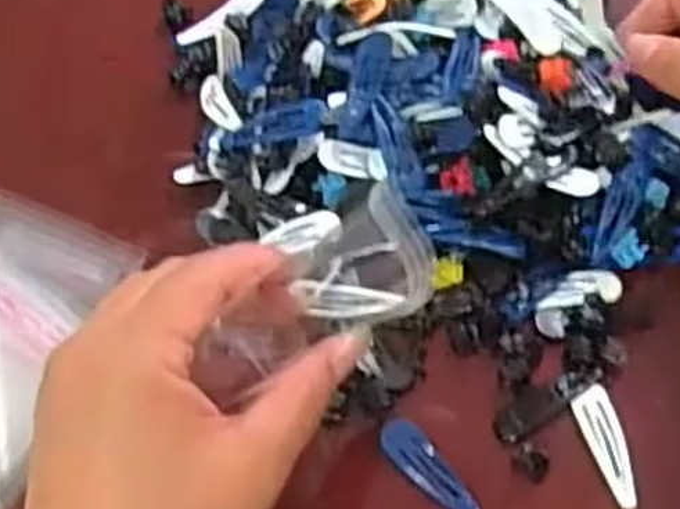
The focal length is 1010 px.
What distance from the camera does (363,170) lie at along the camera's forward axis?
397 millimetres

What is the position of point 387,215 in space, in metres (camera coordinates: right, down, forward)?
(0.018, -0.015, 0.396)

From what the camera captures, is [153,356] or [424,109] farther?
[424,109]

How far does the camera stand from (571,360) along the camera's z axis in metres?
0.37

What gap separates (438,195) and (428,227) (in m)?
0.01

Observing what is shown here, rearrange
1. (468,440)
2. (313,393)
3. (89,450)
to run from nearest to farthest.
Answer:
1. (89,450)
2. (313,393)
3. (468,440)

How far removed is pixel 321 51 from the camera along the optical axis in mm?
412

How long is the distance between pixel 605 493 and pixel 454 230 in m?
0.11

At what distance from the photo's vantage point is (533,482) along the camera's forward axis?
35.8cm

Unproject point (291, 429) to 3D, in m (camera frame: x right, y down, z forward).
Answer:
(-0.015, 0.053, 0.309)

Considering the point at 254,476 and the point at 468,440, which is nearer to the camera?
the point at 254,476

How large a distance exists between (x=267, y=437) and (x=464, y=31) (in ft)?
0.63

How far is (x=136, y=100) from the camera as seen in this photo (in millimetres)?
458

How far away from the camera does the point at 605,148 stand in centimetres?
38.1

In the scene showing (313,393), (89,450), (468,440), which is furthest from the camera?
(468,440)

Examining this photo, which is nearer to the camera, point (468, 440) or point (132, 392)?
point (132, 392)

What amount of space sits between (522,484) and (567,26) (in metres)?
0.18

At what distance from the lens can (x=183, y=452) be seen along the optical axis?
0.29 meters

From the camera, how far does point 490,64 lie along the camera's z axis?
0.39m

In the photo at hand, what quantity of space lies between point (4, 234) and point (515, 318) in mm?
216

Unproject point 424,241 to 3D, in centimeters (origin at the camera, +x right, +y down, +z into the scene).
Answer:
(3.3, -0.5, 39.1)

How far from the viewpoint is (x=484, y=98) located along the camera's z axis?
381 millimetres

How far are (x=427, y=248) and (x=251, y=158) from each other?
8.1cm
